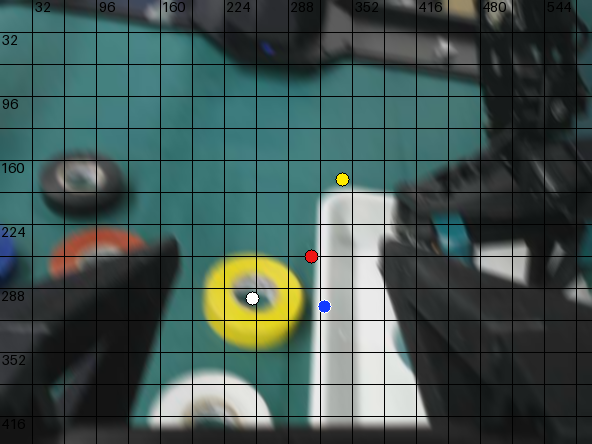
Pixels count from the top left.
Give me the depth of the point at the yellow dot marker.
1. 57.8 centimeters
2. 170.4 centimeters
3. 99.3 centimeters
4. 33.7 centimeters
1
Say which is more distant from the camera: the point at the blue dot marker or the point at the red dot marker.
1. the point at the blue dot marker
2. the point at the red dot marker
2
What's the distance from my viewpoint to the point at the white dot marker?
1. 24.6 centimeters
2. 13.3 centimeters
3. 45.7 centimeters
3
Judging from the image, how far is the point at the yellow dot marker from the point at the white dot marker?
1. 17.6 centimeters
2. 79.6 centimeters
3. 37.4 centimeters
1
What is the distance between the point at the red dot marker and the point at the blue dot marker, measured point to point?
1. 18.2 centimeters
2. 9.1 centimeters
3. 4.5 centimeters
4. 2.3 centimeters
2
